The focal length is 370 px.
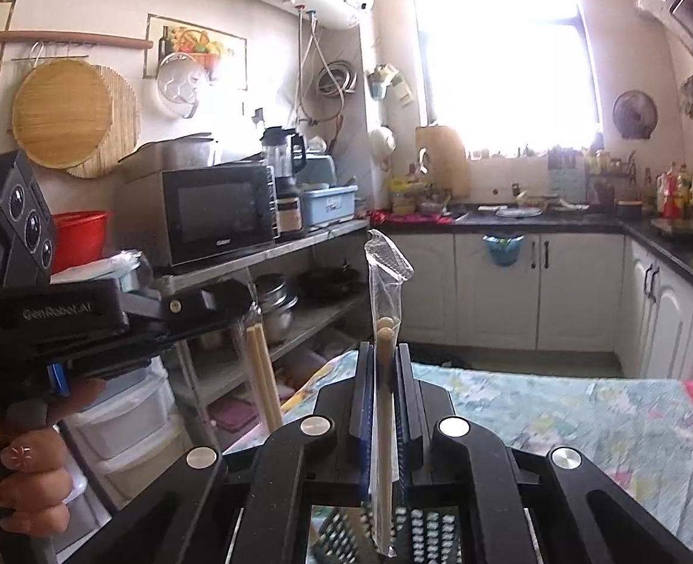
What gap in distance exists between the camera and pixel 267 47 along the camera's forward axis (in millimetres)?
1560

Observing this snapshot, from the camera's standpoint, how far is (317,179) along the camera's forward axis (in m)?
1.777

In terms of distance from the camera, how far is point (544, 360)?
1526mm

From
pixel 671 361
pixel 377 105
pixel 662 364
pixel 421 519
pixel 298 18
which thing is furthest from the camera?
pixel 377 105

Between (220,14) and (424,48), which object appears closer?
(220,14)

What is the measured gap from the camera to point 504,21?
67.61 inches

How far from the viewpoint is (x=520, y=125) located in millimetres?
1860

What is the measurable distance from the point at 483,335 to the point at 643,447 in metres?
1.364

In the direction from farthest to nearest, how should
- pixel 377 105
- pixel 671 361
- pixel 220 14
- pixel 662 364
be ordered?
pixel 377 105
pixel 220 14
pixel 662 364
pixel 671 361

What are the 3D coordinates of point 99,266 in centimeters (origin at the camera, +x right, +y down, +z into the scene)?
(-57.8, -2.9, 70.9)

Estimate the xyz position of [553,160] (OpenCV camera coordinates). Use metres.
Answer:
(1.163, -0.688, 1.751)

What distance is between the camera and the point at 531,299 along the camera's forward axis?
1532 mm

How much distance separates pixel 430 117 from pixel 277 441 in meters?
2.380

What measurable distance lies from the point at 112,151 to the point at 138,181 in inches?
9.35

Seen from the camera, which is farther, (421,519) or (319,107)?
(319,107)

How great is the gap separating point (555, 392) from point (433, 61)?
7.232 ft

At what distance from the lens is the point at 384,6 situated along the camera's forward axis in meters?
1.969

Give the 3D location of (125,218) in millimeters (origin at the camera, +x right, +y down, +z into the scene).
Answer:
(-692, -187, 971)

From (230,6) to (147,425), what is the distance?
1.745 metres

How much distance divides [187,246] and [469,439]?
0.986 metres

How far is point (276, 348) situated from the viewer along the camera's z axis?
126.3 centimetres

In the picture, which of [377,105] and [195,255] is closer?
[195,255]

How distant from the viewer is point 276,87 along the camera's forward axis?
166.8 cm
